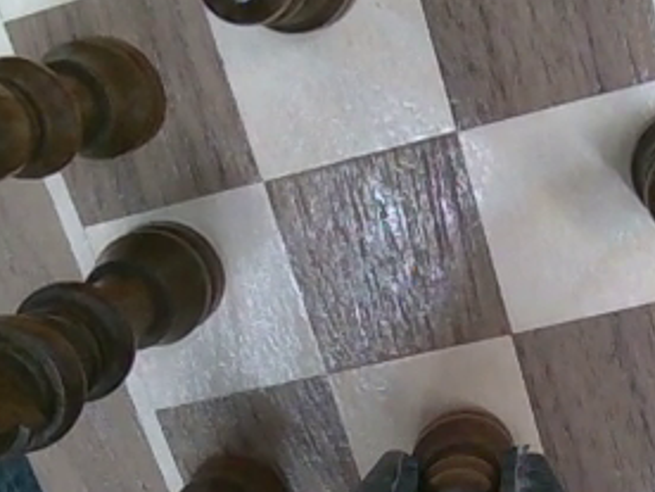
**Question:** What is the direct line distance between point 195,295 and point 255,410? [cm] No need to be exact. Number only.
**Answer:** 2

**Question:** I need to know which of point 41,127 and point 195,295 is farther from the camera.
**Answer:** point 195,295

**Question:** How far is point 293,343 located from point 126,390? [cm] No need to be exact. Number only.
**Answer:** 3

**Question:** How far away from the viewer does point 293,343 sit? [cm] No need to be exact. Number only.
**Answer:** 16

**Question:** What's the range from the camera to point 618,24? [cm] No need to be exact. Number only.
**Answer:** 14

